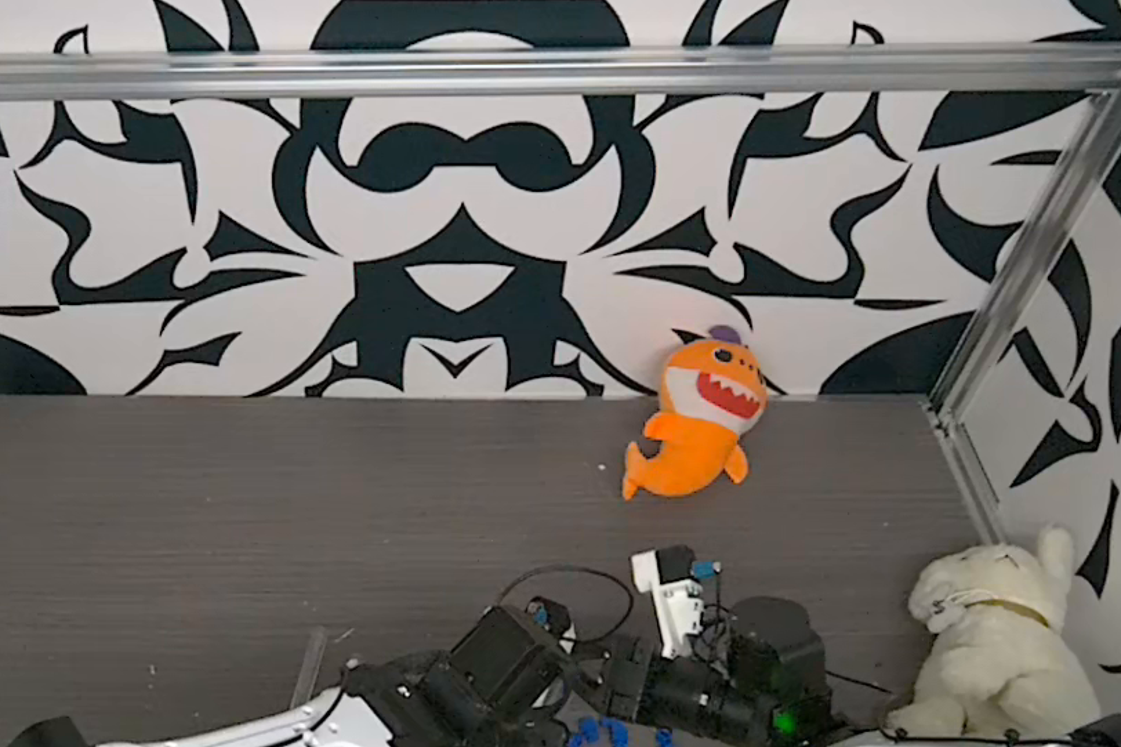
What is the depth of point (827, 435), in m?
1.253
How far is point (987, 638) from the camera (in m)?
0.919
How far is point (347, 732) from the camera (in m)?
0.589
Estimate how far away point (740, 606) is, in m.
0.758
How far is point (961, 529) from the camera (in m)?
1.150
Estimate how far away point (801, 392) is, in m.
1.291
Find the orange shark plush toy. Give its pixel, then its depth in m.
(711, 392), 1.142 m
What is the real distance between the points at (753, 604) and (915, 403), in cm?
65.9
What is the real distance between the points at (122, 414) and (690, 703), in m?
0.780
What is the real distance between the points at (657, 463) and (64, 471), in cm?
67.7
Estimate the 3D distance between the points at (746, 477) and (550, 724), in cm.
52.2
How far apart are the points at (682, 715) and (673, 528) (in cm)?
36.6
